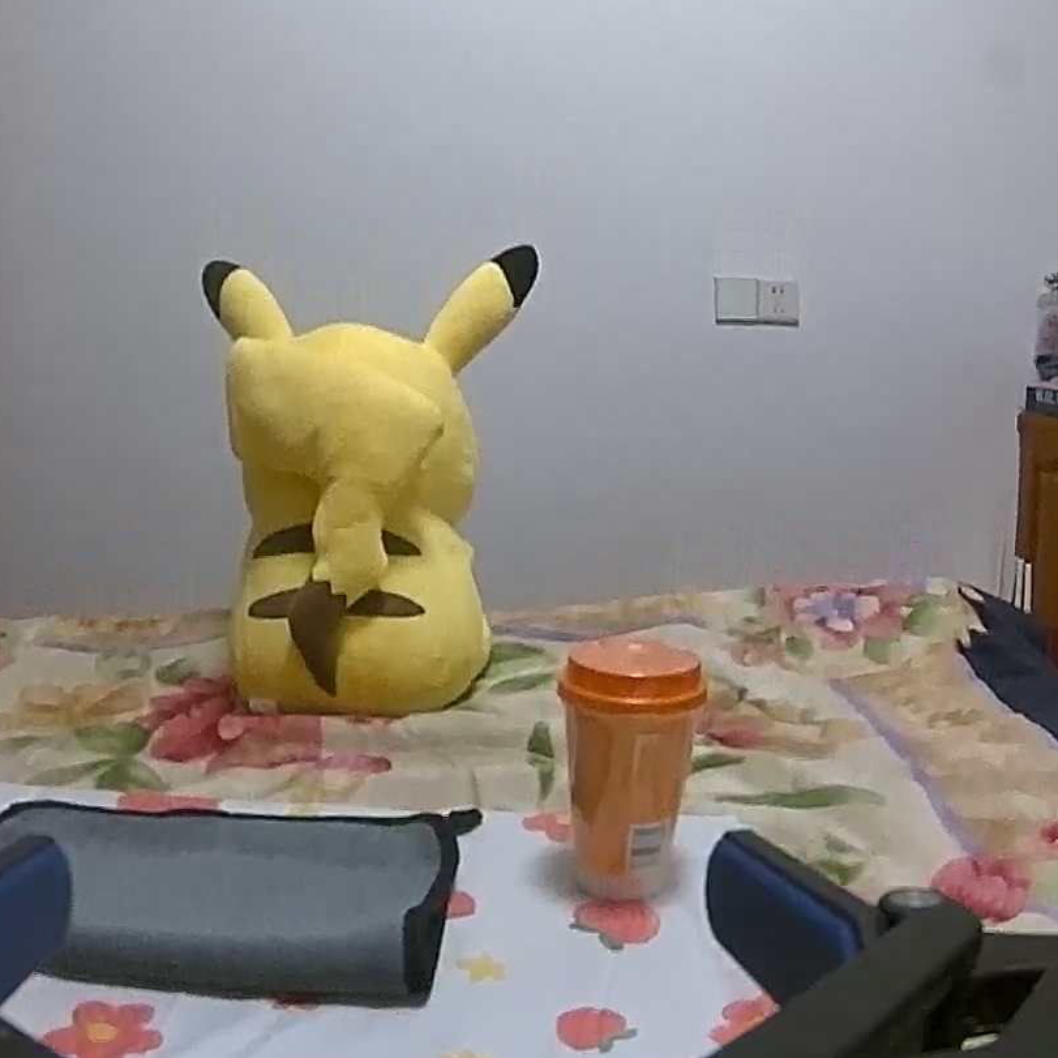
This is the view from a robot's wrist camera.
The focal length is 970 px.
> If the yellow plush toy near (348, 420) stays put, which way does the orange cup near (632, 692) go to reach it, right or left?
left
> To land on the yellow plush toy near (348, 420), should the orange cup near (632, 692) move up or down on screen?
up
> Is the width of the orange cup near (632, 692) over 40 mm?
yes
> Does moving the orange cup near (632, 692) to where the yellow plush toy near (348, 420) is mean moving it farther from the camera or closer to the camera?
farther
